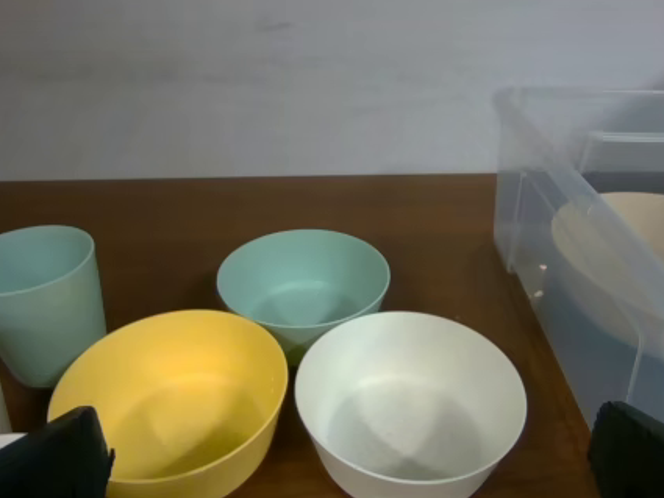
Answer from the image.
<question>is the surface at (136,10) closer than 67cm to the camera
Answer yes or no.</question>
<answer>yes</answer>
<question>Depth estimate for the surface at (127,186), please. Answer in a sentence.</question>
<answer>The distance from the camera to the surface at (127,186) comes out to 60.4cm.</answer>
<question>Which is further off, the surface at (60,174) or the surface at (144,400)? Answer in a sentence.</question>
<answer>As for the surface at (60,174) and the surface at (144,400), the farther away is the surface at (60,174).</answer>
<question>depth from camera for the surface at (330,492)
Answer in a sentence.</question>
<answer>In camera coordinates, the surface at (330,492) has a depth of 26.5cm.</answer>
